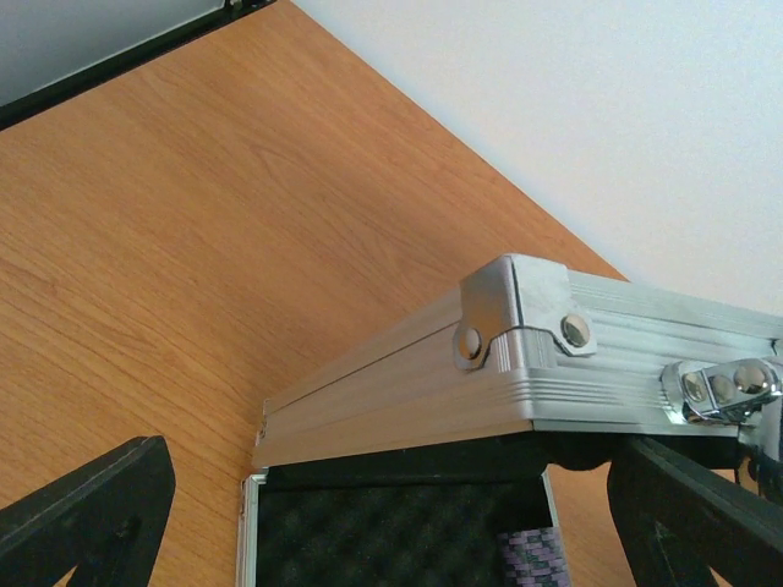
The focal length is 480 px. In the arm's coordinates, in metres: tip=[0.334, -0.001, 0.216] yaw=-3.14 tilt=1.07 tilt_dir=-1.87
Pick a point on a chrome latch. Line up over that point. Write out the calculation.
Chrome latch: pixel (707, 394)
Spot straight below the gripper: (208, 543)
Error right in the picture ≈ 0.049 m
Error up in the picture ≈ 0.011 m
Picture right, in the arm's axes = (cos(yaw), sin(yaw)) = (cos(-3.14), sin(-3.14)) = (-1.000, -0.002)
Picture up, in the arm's axes = (-sin(yaw), cos(yaw)) = (0.002, -1.000)
Move = error right · picture right + error up · picture up = 0.049 · (-1.000, -0.002) + 0.011 · (0.002, -1.000) = (-0.049, -0.011) m
Target = tip + move = (0.334, -0.001) + (-0.049, -0.011) = (0.285, -0.012) m
Distance to move = √((-0.049)² + (-0.011)²) = 0.050 m
Lined up already (within 0.02 m)? 0.050 ≥ 0.02, so no
